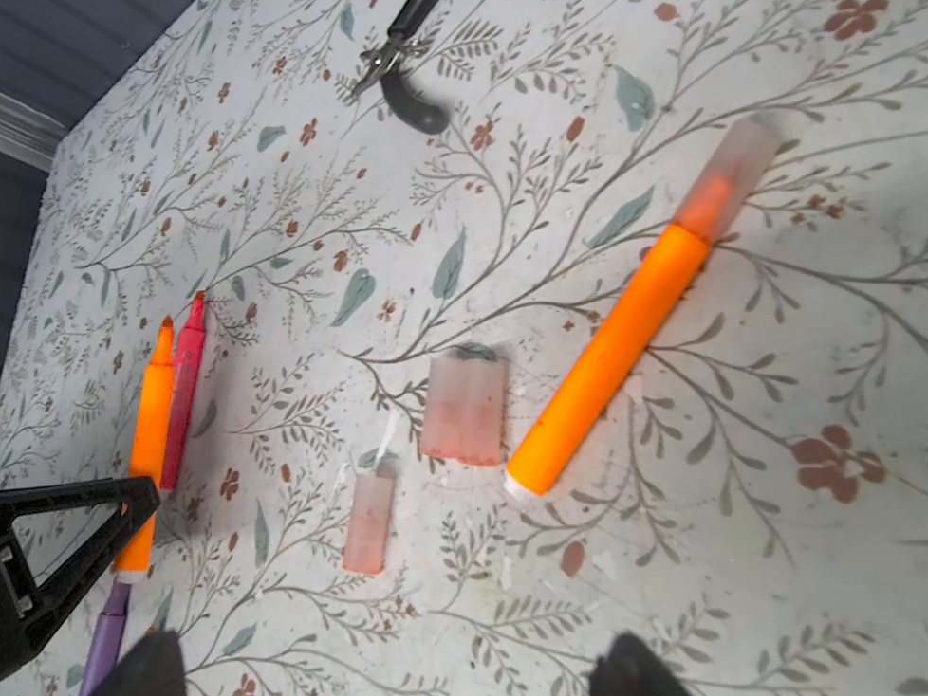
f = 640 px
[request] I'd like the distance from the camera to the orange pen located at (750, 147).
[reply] Estimated at 19.6 centimeters.
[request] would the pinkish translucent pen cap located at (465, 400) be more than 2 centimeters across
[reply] yes
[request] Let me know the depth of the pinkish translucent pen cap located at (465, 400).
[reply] Estimated at 23.9 centimeters.
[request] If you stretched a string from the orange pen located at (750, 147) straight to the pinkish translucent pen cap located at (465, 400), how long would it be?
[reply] Best guess: 12.2 centimeters.
